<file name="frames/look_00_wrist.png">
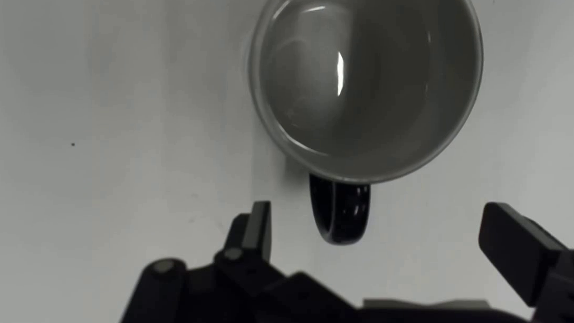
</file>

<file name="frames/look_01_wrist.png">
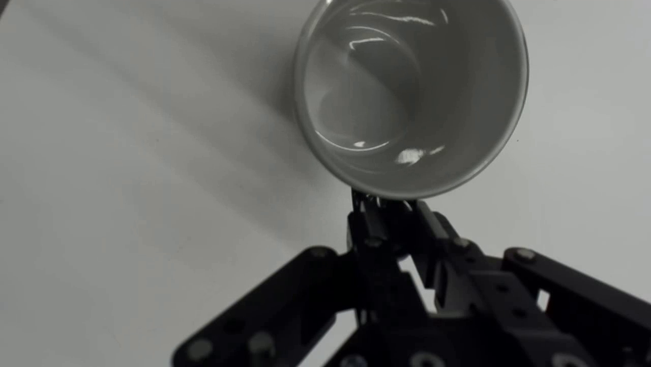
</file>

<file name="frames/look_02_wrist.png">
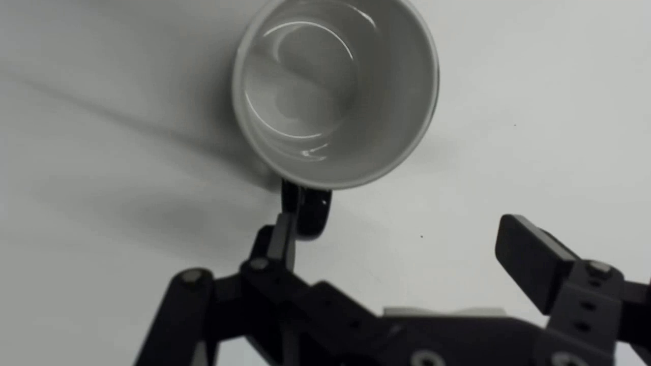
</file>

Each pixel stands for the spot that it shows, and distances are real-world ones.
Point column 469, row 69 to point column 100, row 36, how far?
0.233 metres
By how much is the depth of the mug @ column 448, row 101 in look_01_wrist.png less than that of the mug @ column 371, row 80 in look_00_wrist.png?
0.037 metres
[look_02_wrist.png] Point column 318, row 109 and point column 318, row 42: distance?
0.041 metres
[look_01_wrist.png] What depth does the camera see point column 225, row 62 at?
0.256 metres
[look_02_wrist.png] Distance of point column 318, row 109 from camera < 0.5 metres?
yep
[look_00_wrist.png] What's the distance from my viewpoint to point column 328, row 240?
0.199 metres
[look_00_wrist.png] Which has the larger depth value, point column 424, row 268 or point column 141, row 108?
point column 424, row 268
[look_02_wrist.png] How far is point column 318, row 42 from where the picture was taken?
0.231 metres
